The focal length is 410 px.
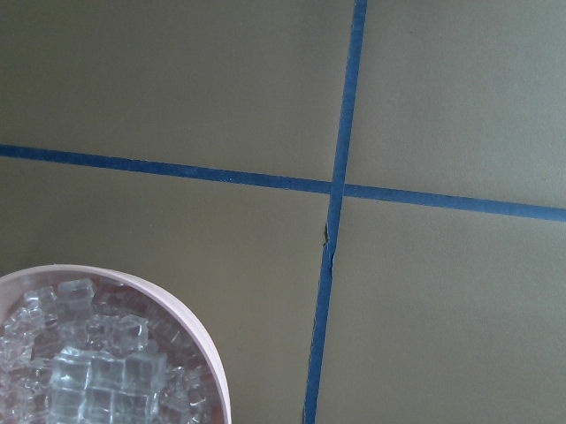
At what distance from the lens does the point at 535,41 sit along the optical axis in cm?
32.5

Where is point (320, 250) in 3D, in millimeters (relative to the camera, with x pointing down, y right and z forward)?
(32, 30, 333)

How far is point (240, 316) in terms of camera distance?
0.336 m

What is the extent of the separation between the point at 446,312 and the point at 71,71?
36.8 centimetres

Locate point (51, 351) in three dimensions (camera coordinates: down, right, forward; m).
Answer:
(0.101, -0.167, 0.293)

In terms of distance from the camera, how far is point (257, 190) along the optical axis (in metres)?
0.336

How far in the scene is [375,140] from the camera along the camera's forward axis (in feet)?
1.086

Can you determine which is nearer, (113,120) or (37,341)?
(37,341)

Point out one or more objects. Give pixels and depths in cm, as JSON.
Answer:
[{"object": "bowl", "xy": [207, 353], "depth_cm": 24.0}]

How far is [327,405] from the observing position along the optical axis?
0.333 metres

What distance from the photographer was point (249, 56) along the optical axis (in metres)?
0.336

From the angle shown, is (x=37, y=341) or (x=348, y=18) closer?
(x=37, y=341)

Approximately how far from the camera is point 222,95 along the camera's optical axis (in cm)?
33.7

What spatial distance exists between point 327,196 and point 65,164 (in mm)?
221

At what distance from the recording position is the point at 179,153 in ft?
1.113

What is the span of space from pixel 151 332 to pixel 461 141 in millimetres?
277

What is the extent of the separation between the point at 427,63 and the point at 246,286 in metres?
0.233
